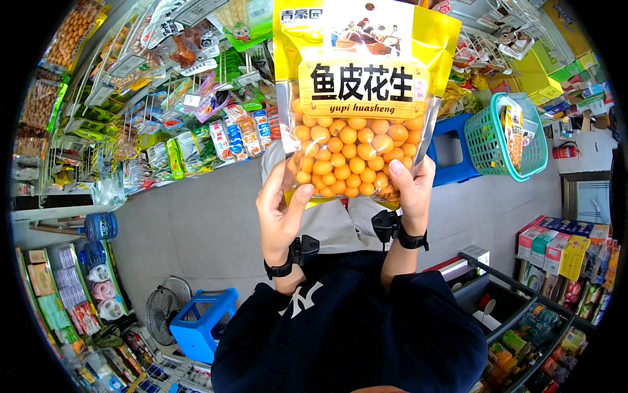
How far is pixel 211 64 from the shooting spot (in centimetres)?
34.0

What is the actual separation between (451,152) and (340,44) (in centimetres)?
128.4

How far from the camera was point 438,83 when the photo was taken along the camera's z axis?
141mm

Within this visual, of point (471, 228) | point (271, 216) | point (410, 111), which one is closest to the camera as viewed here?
point (410, 111)

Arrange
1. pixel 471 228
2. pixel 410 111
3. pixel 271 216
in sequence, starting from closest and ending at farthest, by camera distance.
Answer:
pixel 410 111
pixel 271 216
pixel 471 228

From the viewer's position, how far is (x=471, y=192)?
1085mm

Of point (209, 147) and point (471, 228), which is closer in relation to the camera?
point (209, 147)

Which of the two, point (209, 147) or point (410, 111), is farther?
point (209, 147)

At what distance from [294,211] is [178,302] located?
1.600 m

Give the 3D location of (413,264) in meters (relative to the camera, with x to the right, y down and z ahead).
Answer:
(0.180, 0.135, 0.338)

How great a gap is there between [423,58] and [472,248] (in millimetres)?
1456

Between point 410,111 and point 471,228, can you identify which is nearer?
point 410,111

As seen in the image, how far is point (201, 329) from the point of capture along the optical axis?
2.430 feet

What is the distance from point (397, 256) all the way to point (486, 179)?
1.323 meters

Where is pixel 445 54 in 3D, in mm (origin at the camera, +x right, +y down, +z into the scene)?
(113, -124, 120)

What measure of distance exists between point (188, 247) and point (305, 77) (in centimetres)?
146.8

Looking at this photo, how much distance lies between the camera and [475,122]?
55.4 cm

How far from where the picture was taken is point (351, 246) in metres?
0.487

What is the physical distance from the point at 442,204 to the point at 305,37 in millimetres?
1265

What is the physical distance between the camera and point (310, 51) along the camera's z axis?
133mm

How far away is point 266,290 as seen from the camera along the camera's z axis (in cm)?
38.2

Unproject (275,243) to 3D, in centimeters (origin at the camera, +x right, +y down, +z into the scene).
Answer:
(-5.5, 6.3, 24.9)

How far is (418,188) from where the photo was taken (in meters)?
0.214
